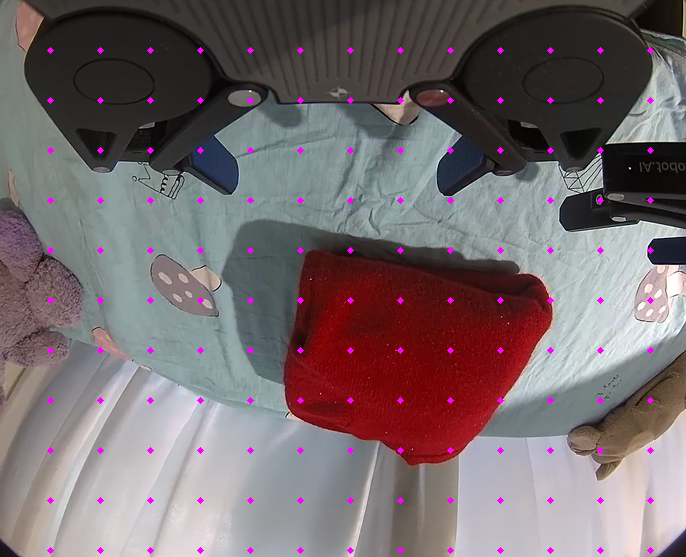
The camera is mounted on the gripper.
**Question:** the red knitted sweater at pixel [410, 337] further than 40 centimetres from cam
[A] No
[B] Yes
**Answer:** [A] No

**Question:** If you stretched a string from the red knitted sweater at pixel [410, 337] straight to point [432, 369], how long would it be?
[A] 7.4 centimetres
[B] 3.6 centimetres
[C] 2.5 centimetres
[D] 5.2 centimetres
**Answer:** [B] 3.6 centimetres

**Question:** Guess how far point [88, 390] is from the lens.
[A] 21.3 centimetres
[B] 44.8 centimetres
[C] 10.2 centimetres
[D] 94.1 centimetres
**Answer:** [B] 44.8 centimetres

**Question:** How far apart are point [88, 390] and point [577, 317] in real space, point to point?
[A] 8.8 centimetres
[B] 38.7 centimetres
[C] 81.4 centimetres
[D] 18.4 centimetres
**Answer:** [C] 81.4 centimetres

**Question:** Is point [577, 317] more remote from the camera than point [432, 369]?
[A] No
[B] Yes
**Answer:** [B] Yes

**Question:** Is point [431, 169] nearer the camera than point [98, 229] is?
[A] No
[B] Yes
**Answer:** [B] Yes

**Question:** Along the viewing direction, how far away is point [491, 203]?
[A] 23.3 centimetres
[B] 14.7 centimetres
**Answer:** [A] 23.3 centimetres

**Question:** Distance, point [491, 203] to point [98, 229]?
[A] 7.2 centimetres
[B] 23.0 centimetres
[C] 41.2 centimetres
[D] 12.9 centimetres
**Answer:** [C] 41.2 centimetres

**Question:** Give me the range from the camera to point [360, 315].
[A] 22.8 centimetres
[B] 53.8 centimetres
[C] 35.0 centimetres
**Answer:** [A] 22.8 centimetres

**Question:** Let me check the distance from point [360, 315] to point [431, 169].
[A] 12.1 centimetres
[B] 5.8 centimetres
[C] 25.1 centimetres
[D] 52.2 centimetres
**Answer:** [A] 12.1 centimetres

